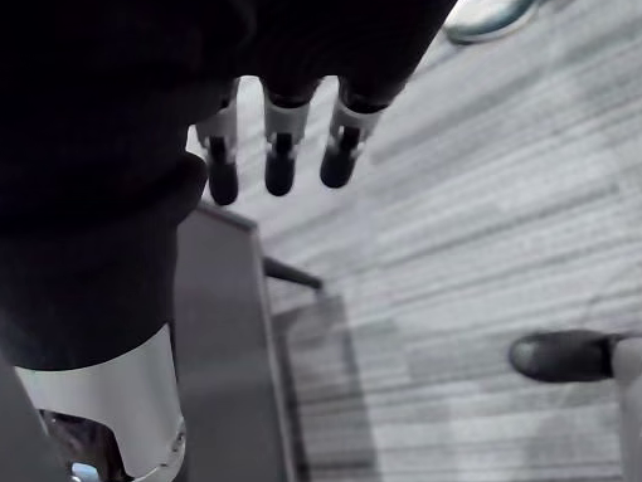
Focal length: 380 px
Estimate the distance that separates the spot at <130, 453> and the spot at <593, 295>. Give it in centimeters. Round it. 61 centimeters.
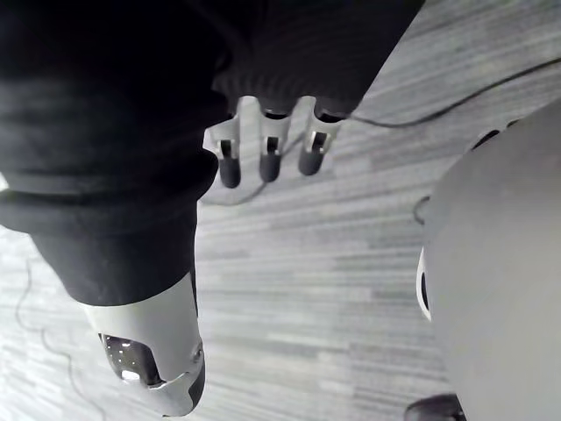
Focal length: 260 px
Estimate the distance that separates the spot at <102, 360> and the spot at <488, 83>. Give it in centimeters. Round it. 167 centimeters.
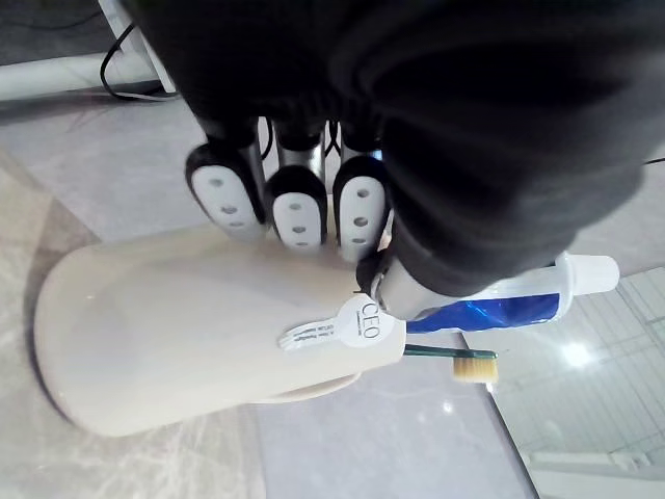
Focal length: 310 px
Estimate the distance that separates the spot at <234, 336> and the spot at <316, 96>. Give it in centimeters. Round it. 10 centimeters.
